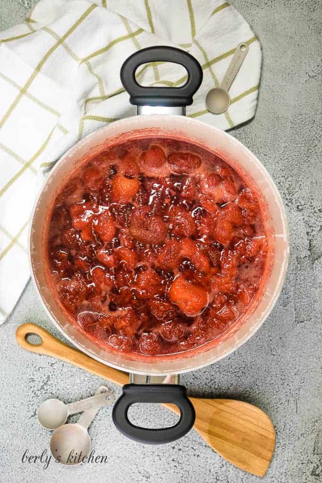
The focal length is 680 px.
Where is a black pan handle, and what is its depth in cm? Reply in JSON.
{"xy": [163, 92], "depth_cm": 60.8}
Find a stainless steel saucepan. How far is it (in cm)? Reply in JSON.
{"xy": [200, 134], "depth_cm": 64.7}
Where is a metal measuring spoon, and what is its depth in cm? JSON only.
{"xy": [75, 437], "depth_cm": 75.9}
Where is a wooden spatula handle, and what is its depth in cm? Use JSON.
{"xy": [67, 353], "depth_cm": 74.9}
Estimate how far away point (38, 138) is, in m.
0.71
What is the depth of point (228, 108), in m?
0.72
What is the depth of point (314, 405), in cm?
76.2
